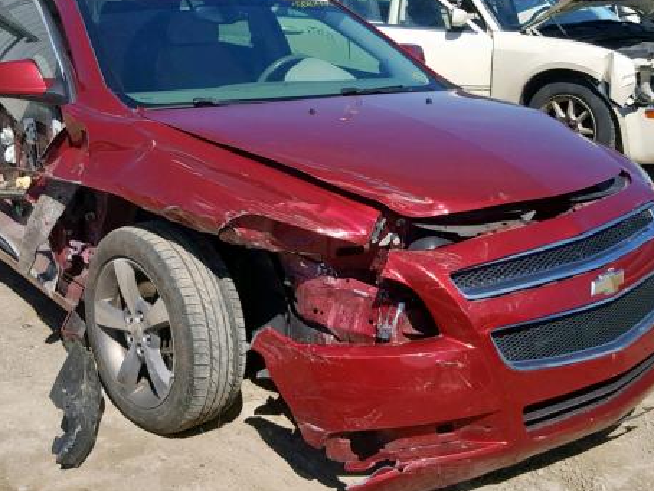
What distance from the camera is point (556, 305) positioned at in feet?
8.37

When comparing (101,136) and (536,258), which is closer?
(536,258)

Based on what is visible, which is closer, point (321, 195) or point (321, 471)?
point (321, 195)

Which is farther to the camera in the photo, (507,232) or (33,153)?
(33,153)

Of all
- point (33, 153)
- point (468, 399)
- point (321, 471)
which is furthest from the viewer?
point (33, 153)

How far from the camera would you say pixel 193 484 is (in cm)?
294

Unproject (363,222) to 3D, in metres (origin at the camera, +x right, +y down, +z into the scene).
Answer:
(0.10, -0.07, 2.47)

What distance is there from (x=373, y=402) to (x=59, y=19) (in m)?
2.14

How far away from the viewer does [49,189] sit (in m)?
3.46

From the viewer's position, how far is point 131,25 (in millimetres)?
3577

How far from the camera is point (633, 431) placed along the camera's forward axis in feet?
11.0

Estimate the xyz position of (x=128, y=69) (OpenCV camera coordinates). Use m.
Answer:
(-0.78, -0.69, 3.39)

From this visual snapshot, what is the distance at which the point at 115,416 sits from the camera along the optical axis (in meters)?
3.32

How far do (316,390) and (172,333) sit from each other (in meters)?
0.61

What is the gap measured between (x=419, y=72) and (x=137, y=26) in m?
1.34

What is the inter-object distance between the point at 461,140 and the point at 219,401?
3.96 feet

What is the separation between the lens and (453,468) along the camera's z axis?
2515 millimetres

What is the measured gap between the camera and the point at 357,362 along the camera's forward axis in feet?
8.10

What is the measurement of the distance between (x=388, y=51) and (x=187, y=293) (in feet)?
6.35

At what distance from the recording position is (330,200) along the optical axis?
8.36ft

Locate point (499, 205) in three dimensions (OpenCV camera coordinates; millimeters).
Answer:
(512, -121, 2614)

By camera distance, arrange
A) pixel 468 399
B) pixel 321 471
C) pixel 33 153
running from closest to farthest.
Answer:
pixel 468 399 < pixel 321 471 < pixel 33 153

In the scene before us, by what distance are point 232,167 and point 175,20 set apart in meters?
1.23
